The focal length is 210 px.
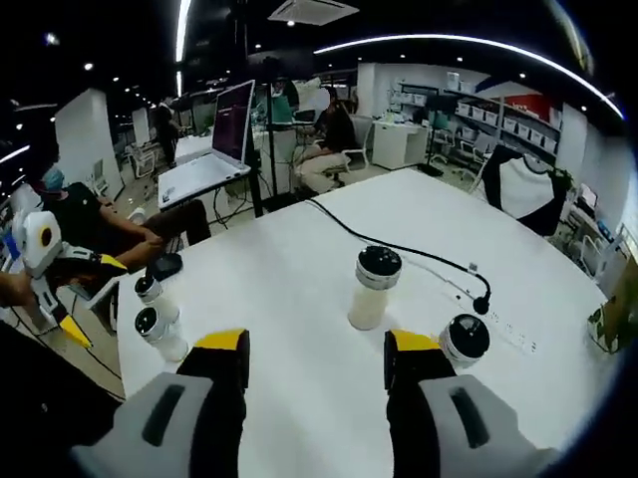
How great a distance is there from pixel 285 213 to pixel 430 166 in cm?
377.0

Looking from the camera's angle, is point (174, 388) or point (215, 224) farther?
point (215, 224)

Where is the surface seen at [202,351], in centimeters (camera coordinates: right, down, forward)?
(-5.4, 5.4, 7.9)

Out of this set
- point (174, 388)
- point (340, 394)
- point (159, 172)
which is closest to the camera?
point (174, 388)

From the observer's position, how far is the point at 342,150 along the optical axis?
74.77 inches

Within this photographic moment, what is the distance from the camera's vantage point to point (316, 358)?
0.26m

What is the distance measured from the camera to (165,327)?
21.2 centimetres

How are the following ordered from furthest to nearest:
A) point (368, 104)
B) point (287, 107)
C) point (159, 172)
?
1. point (368, 104)
2. point (159, 172)
3. point (287, 107)

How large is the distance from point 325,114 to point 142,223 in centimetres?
175.8

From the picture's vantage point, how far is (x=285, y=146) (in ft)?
6.01

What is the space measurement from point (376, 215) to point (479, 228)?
0.35 meters

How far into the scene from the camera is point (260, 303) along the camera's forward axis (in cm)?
33.6

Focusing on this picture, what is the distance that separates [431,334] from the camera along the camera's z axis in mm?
272

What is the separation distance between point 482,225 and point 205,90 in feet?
17.47

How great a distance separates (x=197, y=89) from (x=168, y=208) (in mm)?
4939

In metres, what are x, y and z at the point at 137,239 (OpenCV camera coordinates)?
(-0.805, 0.004, 0.689)

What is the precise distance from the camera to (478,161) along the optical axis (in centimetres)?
278.7

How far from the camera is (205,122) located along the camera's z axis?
232.1cm

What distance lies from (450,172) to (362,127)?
2497 millimetres

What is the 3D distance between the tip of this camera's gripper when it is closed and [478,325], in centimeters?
16.0

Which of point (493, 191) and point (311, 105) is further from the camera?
point (311, 105)

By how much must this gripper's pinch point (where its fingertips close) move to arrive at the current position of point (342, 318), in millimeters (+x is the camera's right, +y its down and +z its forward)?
(30, 70, 185)

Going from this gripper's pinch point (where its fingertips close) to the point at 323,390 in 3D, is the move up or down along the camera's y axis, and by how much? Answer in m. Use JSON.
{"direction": "down", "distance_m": 0.141}

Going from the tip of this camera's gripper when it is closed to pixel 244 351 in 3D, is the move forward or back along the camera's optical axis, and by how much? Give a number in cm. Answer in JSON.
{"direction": "back", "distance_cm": 3.7}

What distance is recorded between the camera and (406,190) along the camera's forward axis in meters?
0.70

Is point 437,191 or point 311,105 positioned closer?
point 437,191

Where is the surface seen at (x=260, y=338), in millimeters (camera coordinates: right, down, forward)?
(-83, 150, 283)
